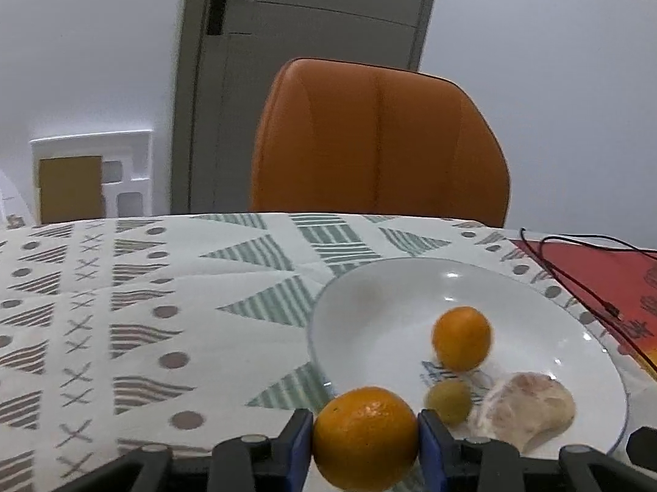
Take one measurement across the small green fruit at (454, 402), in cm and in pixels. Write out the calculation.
True size ≈ 2.7 cm
Opposite edges: (433, 384), (469, 415)
Size in the image = √((469 − 433)² + (415 − 384)²) = 48 px
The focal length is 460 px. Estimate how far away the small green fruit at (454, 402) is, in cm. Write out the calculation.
Distance from the camera = focal length × true size / size in the image = 460 × 2.7 / 48 = 25.9 cm
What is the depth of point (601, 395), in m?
0.262
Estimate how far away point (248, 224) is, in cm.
42.4
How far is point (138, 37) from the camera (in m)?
1.144
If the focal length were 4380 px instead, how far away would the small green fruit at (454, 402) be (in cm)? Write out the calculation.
Distance from the camera = focal length × true size / size in the image = 4380 × 2.7 / 48 = 246.4 cm
